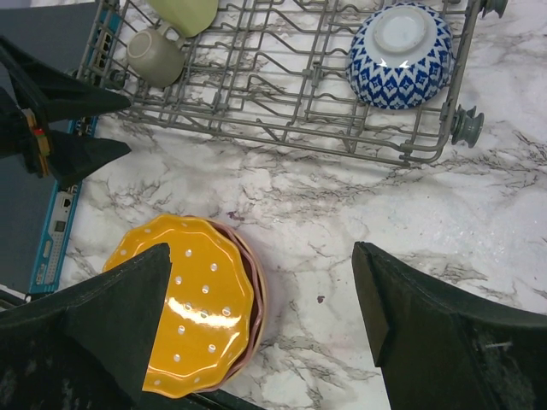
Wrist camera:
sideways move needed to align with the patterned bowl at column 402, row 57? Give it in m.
0.131 m to the right or so.

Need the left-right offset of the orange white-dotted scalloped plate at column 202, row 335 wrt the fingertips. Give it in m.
0.075 m to the left to line up with the orange white-dotted scalloped plate at column 202, row 335.

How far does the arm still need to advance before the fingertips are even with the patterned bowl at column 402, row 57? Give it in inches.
Roughly 9.6 in ahead of the tips.

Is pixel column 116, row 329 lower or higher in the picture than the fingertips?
Pixel column 116, row 329 is lower in the picture.

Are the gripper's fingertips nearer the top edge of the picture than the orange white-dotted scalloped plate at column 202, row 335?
Yes.

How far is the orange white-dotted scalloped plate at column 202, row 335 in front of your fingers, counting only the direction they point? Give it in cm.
Roughly 4.9 cm.

